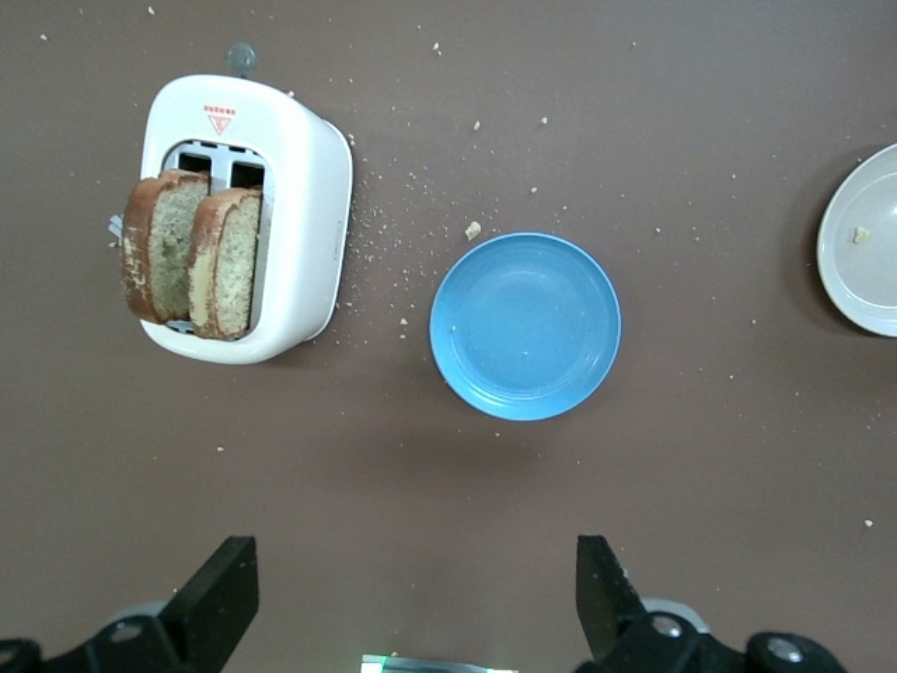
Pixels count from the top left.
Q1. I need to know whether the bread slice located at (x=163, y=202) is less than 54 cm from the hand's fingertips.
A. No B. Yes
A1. B.

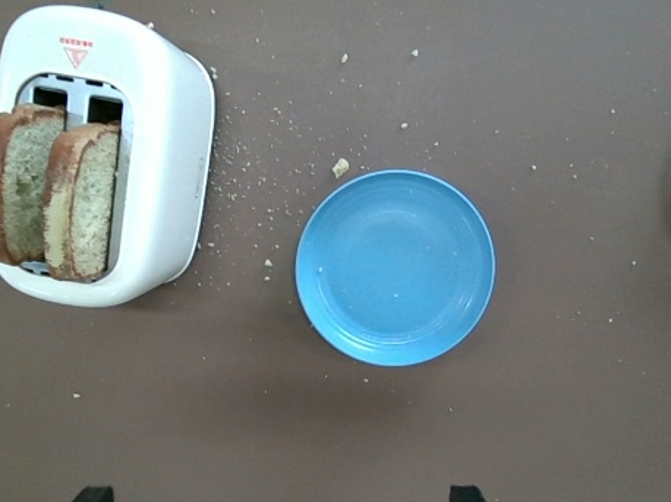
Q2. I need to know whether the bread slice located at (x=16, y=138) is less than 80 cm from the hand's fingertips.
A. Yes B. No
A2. A.

